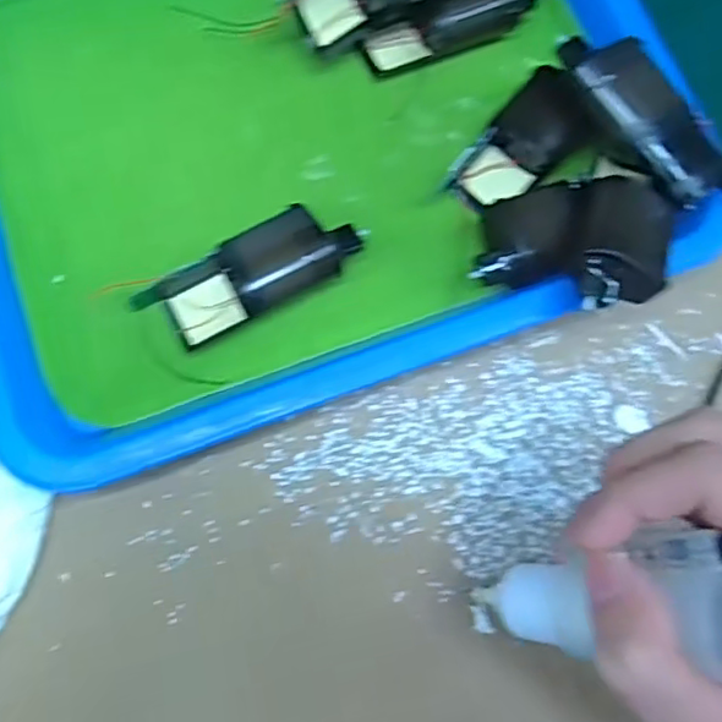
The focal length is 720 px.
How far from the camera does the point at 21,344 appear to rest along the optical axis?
29.0cm

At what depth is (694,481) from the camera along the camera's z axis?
8.35 inches

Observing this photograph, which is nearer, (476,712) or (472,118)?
(476,712)

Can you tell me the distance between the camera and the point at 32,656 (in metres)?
0.284

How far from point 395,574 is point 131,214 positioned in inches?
7.67

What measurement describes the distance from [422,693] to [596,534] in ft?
0.374

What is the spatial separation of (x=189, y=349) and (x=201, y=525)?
7.2 cm

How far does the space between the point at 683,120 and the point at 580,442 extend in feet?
0.473

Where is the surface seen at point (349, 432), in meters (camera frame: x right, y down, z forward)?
(-0.005, 0.030, 0.314)

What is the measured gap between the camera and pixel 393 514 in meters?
0.309

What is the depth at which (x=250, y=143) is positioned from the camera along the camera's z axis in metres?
0.332

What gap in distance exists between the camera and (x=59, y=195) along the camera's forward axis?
317 millimetres

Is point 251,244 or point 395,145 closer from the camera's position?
point 251,244

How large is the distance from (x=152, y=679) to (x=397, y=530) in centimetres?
11.1

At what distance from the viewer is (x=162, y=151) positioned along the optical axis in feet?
1.078

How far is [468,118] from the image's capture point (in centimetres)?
34.4

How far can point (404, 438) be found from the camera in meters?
0.315

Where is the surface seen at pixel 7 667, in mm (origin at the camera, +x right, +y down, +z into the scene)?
(-135, 116, 281)

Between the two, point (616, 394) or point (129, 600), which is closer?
point (129, 600)

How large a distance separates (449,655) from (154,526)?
0.419ft

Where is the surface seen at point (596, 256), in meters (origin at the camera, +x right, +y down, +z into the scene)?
(0.091, -0.041, 0.285)
